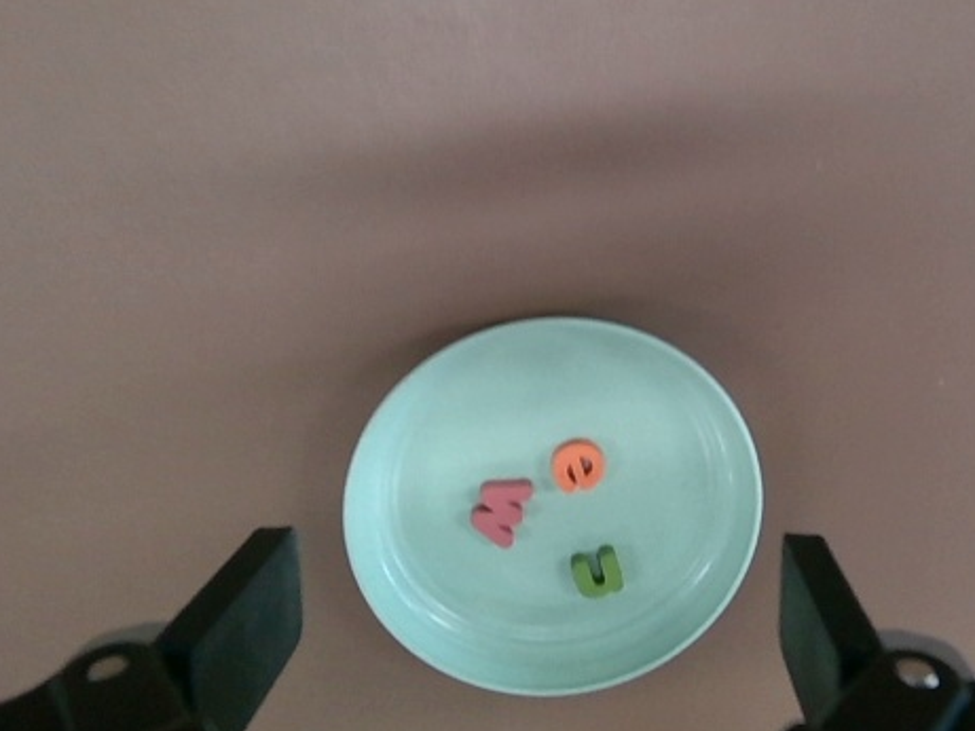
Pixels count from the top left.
Identify whether the blue plate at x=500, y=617 is left or right of the gripper in the image.
left
In image space from the wrist cam, does the gripper go up or down toward the blue plate?
down
